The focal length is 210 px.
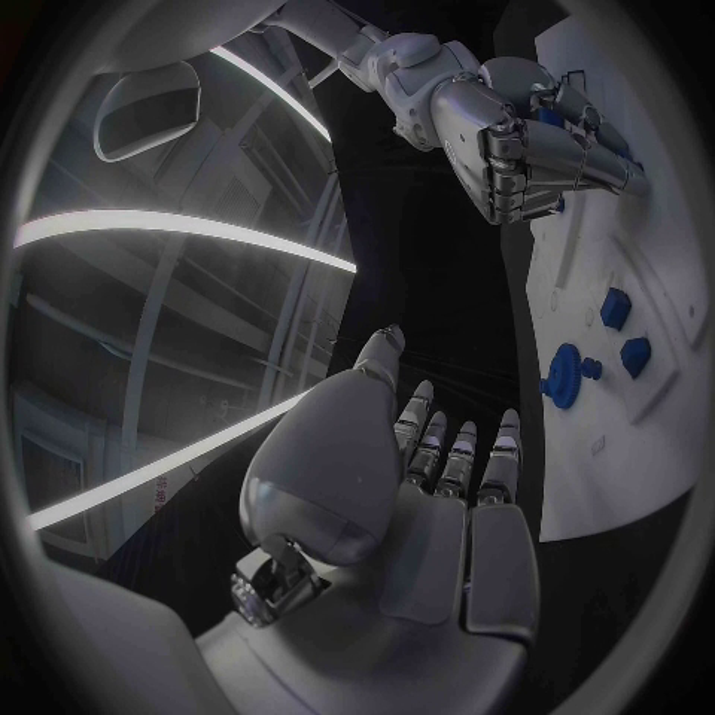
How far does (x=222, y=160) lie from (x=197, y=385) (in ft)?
7.447

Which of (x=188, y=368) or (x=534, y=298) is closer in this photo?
(x=534, y=298)

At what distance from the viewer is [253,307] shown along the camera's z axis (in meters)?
2.187

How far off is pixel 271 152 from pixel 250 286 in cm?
170.3

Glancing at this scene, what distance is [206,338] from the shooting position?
5.882 ft

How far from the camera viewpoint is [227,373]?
6.607 ft

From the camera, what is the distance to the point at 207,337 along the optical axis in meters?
1.802

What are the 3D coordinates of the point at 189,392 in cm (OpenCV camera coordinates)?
(-192.7, 31.1, 180.9)

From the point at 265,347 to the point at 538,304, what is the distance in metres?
2.475

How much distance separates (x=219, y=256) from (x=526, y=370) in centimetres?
252.5

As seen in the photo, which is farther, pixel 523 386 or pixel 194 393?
pixel 194 393

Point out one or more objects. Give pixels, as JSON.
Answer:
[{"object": "board", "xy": [663, 240]}]

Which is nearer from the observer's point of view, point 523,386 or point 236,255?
point 523,386

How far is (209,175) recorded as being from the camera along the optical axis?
5.500 ft

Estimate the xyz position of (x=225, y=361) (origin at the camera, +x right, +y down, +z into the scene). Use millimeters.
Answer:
(-1507, 27, 1984)

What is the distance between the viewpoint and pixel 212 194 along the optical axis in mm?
1776

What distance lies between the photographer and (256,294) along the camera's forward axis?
2195mm

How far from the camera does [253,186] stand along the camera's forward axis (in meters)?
2.158
